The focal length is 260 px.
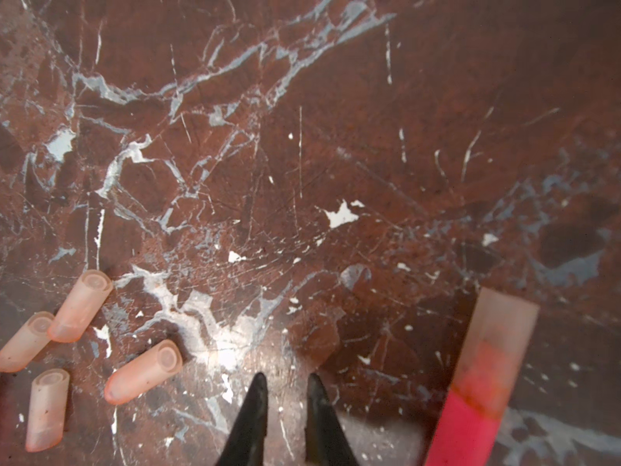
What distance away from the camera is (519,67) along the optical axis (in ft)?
0.318

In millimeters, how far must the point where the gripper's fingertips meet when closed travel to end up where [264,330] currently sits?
26

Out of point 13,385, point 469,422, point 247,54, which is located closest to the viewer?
point 469,422

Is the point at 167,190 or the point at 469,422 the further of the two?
the point at 167,190

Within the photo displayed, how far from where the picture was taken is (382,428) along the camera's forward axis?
0.107m

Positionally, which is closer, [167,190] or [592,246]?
[592,246]

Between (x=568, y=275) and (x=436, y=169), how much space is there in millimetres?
53

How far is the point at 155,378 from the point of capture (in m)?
0.114

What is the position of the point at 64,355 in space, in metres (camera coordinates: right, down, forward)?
(-0.141, 0.066, 0.135)

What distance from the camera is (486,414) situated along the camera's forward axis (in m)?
0.089

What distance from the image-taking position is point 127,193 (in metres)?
0.125

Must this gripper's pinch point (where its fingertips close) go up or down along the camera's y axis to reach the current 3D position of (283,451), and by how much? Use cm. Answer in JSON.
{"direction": "down", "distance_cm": 3.9}

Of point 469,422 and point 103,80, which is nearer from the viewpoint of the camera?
point 469,422

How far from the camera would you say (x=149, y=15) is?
120mm

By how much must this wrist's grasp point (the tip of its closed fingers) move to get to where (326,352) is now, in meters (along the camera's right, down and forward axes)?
(0.018, -0.005, 0.017)

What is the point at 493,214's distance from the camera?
99mm

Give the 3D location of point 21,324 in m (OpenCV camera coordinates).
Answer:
(-0.176, 0.052, 0.141)

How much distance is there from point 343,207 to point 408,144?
0.032m

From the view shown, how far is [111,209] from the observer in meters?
0.127

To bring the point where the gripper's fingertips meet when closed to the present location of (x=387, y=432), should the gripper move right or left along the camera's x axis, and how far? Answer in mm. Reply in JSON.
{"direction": "right", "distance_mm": 42}

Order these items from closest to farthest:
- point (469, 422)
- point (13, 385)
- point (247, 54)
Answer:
point (469, 422) < point (247, 54) < point (13, 385)

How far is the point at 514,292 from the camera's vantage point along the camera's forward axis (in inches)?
3.90

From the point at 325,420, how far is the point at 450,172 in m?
0.088

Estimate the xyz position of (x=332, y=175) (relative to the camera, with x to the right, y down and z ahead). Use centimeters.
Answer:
(0.8, -2.2, 10.8)

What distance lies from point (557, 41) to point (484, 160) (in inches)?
1.56

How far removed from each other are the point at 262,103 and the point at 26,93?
0.479ft

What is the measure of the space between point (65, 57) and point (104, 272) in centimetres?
11.1
